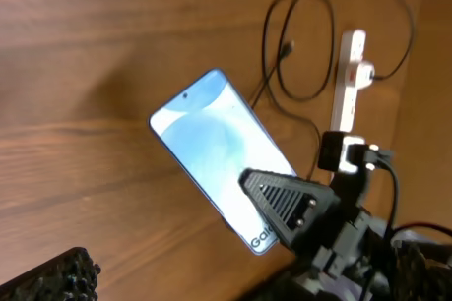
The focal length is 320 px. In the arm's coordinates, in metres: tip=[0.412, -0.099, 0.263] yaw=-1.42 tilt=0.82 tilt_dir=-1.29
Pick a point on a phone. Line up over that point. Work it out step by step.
Phone: pixel (207, 128)
Spot straight below the gripper: (14, 109)
Error right in the image ≈ 0.104 m
Error up in the image ≈ -0.011 m
Image right, in the arm's axes = (cos(yaw), sin(yaw)) = (cos(-1.42), sin(-1.42)) = (0.150, -0.989)
Image up, in the arm's axes = (-sin(yaw), cos(yaw)) = (0.989, 0.150)
Move = error right × image right + error up × image up = 0.104 × (0.150, -0.989) + (-0.011) × (0.989, 0.150) = (0.005, -0.105) m
New position = tip + move = (0.412, -0.099) + (0.005, -0.105) = (0.417, -0.204) m
Distance to move = √(0.005² + (-0.105)²) = 0.105 m
Lined up before moving (within 0.02 m)? 0.105 ≥ 0.02, so no
